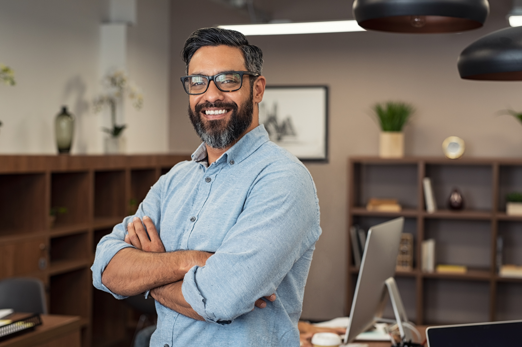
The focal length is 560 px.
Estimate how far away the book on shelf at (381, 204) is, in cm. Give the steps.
Opposite edges: (366, 204), (401, 206)
Real size ≈ 32.7 cm
Size in pixels = sqrt((401 - 366)^2 + (206 - 204)^2) = 35 px
Depth = focal length * real size / size in pixels = 560 * 32.7 / 35 = 523.2 cm
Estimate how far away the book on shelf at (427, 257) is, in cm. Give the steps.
Opposite edges: (428, 239), (428, 272)
Real size ≈ 30.8 cm
Size in pixels = 272 - 239 = 33 px
Depth = focal length * real size / size in pixels = 560 * 30.8 / 33 = 522.7 cm
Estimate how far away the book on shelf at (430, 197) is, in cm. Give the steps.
Opposite edges: (426, 177), (432, 213)
Real size ≈ 33.7 cm
Size in pixels = sqrt((432 - 426)^2 + (213 - 177)^2) = 36 px
Depth = focal length * real size / size in pixels = 560 * 33.7 / 36 = 524.2 cm
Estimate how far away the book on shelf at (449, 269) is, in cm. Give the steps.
Opposite edges: (435, 268), (467, 270)
Real size ≈ 29.3 cm
Size in pixels = sqrt((467 - 435)^2 + (270 - 268)^2) = 32 px
Depth = focal length * real size / size in pixels = 560 * 29.3 / 32 = 512.8 cm
